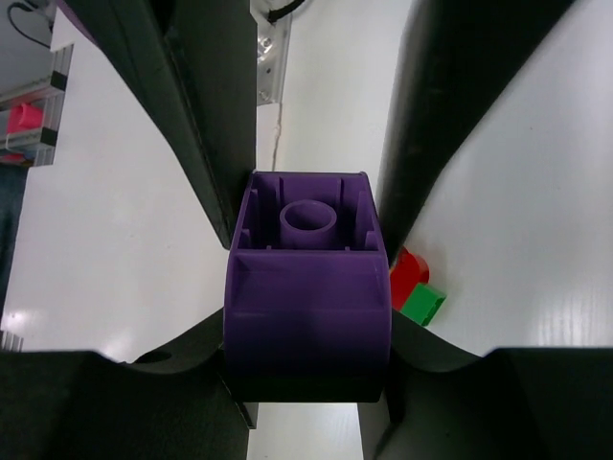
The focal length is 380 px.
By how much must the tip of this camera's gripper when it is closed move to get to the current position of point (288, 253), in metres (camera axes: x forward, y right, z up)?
(-0.073, -0.002, 0.018)

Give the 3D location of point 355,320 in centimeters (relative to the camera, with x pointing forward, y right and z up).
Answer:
(7.2, 0.8, -1.6)

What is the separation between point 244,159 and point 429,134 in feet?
0.160

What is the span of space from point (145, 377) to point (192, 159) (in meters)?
0.048

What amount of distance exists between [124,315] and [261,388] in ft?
1.692

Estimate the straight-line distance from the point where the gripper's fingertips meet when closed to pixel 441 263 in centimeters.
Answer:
20.3

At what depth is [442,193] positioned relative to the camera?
32.6 cm

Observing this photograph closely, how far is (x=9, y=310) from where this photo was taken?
0.702 meters

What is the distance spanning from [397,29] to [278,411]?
401mm

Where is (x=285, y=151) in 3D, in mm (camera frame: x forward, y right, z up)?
(420, -31, 92)

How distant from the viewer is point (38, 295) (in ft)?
2.141

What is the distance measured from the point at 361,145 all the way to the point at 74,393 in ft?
1.186

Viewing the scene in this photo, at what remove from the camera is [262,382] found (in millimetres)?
77

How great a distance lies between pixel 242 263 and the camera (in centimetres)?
7.6

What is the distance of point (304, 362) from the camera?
74 millimetres

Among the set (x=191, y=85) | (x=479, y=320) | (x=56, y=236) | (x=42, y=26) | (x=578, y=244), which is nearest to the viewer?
(x=191, y=85)

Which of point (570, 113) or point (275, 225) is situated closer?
point (275, 225)

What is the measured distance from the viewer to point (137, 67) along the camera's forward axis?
63 mm

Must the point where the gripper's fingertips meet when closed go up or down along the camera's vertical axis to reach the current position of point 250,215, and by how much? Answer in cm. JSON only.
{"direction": "up", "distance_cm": 2.6}

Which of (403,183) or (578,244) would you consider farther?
(578,244)

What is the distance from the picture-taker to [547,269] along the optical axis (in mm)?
278

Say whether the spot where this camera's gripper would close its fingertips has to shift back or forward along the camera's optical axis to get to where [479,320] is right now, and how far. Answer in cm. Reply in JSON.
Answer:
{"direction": "forward", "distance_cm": 14.8}

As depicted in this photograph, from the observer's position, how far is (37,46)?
43.02 inches

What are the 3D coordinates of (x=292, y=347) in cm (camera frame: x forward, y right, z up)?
(7.3, -0.4, -2.2)

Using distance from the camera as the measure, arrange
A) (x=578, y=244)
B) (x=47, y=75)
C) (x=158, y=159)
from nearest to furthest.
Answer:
(x=578, y=244) < (x=158, y=159) < (x=47, y=75)

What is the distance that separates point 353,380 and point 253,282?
2.8cm

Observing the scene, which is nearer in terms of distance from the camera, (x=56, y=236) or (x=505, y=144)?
(x=505, y=144)
